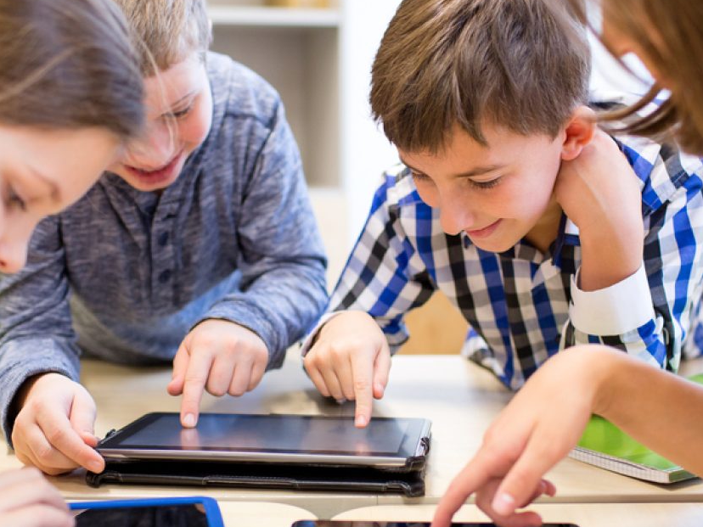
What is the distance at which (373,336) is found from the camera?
42.3 inches

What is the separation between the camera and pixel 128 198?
1.26 metres

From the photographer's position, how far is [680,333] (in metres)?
1.08

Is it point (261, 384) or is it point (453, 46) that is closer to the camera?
point (453, 46)

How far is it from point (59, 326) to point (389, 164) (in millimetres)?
1250

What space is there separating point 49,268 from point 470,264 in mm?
538

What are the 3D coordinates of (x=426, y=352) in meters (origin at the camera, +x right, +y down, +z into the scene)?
(0.13, 0.16, 1.68)

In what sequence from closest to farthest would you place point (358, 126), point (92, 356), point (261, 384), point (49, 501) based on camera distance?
point (49, 501)
point (261, 384)
point (92, 356)
point (358, 126)

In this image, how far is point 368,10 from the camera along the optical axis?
7.17 ft

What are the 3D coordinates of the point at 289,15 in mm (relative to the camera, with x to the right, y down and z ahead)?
(-144, -571, 2211)

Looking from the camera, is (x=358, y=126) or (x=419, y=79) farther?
(x=358, y=126)

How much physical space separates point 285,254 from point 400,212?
0.18 meters

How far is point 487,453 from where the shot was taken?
2.17ft

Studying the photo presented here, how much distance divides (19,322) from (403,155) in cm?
50

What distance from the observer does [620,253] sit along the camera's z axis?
1.01 meters

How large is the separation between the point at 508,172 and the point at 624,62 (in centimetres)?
27

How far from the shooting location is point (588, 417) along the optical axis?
2.20 ft

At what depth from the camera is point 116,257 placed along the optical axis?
1299 mm

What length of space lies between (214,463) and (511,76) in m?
0.48

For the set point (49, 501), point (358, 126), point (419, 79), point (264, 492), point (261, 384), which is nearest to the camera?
point (49, 501)

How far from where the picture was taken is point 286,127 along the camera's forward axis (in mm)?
1363

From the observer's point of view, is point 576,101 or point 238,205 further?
point 238,205

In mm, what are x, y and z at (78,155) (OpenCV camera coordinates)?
(-189, -75, 665)
